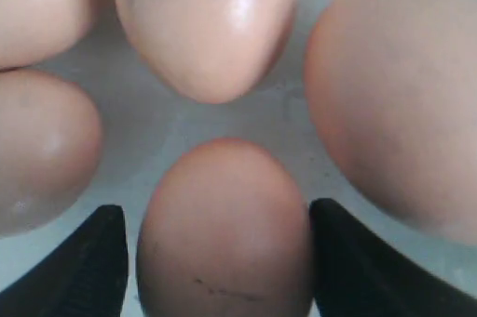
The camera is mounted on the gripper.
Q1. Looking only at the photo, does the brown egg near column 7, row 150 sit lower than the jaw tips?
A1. No.

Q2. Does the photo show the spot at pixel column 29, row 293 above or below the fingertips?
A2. The spot at pixel column 29, row 293 appears below the fingertips in the photo.

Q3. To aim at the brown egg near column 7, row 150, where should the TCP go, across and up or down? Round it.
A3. Needs 5 centimeters to the left and 3 centimeters up to point at the brown egg near column 7, row 150.

